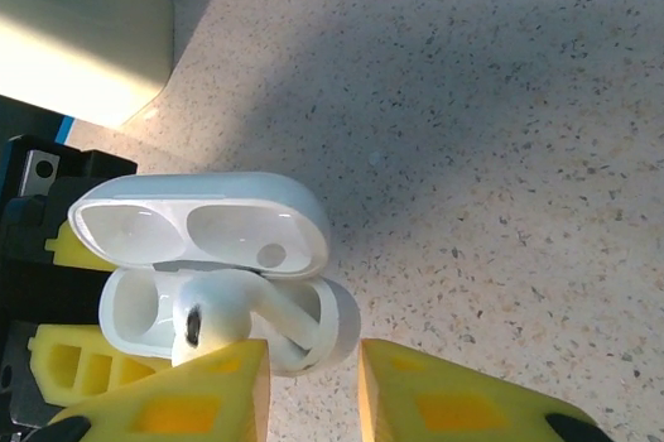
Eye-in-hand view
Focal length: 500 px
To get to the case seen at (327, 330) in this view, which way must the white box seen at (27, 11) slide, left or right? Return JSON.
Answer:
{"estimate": "right"}
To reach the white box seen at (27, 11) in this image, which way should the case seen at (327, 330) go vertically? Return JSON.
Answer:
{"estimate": "up"}
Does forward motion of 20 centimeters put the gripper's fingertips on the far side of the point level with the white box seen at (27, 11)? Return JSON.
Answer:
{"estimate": false}
